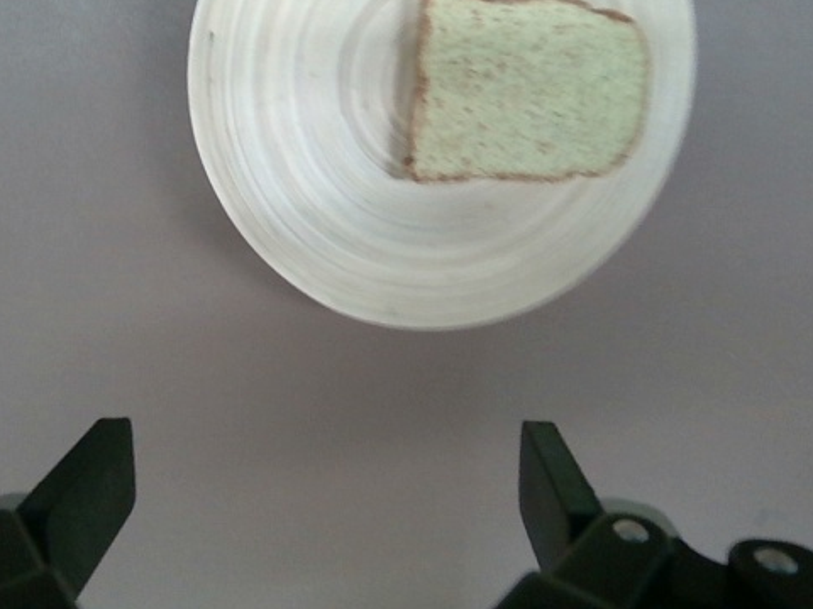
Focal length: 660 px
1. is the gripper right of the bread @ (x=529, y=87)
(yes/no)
no
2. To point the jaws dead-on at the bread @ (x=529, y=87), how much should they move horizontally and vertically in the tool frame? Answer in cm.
The gripper should go 10.7 centimeters right and 11.7 centimeters up.
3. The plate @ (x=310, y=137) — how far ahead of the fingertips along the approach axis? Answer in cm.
About 23.8 centimeters along the axis.
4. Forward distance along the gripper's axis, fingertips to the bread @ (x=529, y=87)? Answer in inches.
9.5 inches ahead.
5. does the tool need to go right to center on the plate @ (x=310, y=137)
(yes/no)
no
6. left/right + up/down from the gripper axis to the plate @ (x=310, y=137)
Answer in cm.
Aligning the claw with the plate @ (x=310, y=137) in the gripper frame takes 2.4 centimeters left and 8.6 centimeters up.
